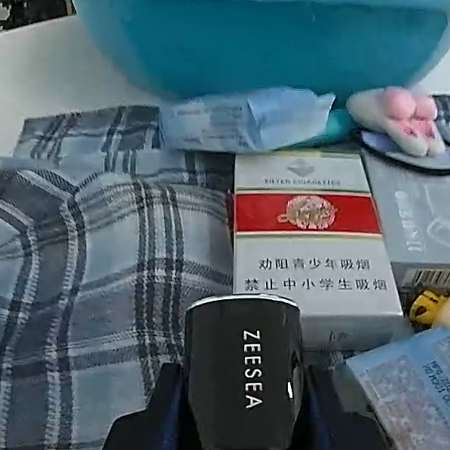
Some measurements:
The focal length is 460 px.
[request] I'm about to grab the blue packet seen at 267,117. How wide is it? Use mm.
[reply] 23 millimetres
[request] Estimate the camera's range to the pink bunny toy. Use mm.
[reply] 201 millimetres
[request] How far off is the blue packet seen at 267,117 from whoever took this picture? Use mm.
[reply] 171 millimetres
